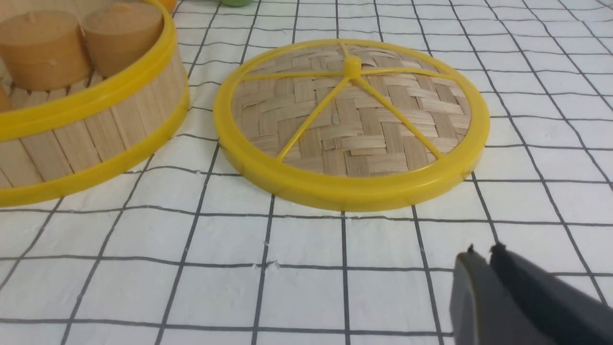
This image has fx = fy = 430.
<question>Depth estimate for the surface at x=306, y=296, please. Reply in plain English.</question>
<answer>From the viewpoint of this photo, the surface at x=306, y=296 is 9.5 inches away.</answer>
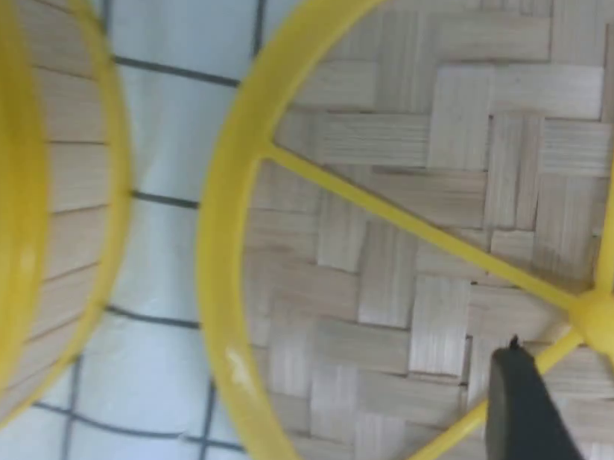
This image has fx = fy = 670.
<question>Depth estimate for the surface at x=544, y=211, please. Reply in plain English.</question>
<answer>From the viewpoint of this photo, the surface at x=544, y=211 is 7.9 inches away.</answer>
